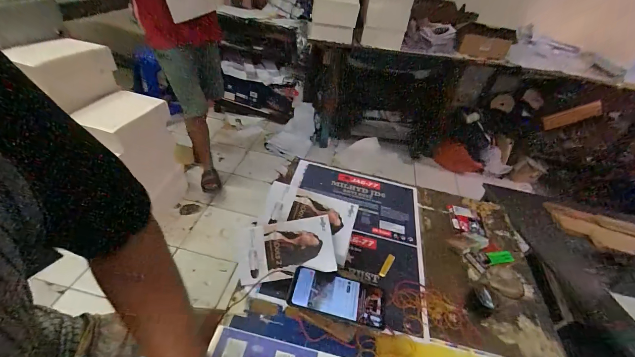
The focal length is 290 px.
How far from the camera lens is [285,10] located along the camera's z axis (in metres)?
2.209

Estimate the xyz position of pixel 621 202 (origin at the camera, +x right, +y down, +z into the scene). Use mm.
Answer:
(2087, 168, 1991)

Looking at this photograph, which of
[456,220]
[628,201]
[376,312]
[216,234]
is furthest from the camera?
[628,201]

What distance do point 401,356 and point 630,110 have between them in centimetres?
223.8

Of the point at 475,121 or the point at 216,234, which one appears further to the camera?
the point at 475,121

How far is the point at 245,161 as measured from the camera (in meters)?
2.025

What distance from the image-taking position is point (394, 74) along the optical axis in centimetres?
194.4

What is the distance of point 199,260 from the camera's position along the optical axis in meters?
1.321

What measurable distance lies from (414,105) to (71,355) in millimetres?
2186

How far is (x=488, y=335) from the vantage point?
52.4cm

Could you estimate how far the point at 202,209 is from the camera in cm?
161.5

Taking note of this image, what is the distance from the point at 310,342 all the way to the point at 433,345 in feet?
0.701

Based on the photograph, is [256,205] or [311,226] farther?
[256,205]

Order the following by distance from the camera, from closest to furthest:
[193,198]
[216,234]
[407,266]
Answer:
1. [407,266]
2. [216,234]
3. [193,198]

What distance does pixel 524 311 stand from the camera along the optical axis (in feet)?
1.851

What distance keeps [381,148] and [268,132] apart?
0.875 metres

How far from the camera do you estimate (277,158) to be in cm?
205.5

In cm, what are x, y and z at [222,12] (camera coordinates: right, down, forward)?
(-66.7, -116.3, 203.1)

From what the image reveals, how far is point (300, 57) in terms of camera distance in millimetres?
2024

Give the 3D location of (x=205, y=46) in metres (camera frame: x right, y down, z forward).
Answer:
(-0.770, -0.909, 1.994)

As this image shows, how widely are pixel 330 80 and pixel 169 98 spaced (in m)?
1.081

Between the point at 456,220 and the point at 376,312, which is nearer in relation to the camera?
the point at 376,312

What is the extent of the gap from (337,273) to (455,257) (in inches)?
11.28
